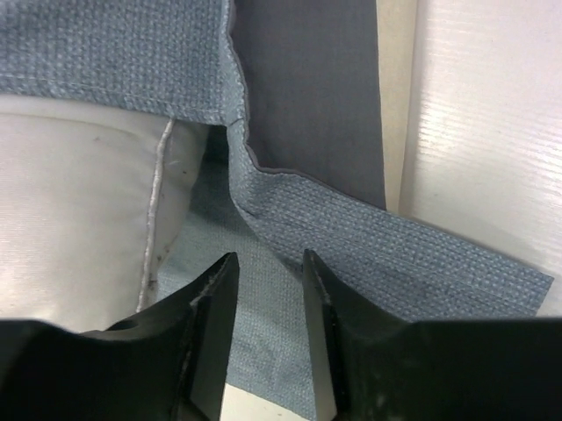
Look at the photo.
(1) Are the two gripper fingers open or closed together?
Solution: The gripper's fingers are open, with a gap between their tips.
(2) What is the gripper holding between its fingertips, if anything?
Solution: Nothing that can be seen
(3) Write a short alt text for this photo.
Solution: Black gripper over grey-blue fabric
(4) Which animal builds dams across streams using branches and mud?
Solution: The beaver
